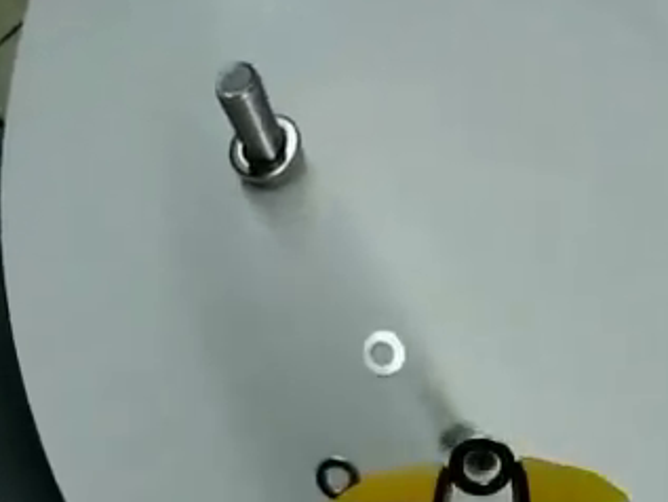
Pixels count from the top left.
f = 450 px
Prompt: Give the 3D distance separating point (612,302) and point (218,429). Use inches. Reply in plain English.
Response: Measured in 3D, the distance from point (612,302) to point (218,429) is 7.8 in.

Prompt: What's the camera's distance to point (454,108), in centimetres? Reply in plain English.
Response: Seen from the camera, point (454,108) lies at a depth of 22.7 cm.

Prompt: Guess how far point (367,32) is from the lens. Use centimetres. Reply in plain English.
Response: The range from the camera to point (367,32) is 25.3 cm.

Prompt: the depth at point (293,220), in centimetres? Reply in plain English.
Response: From the lens, point (293,220) is about 21.8 cm away.

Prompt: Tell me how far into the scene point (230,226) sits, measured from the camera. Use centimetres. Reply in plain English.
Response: Relative to the camera, point (230,226) sits at a depth of 22.3 cm.

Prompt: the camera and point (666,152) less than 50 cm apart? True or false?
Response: True.

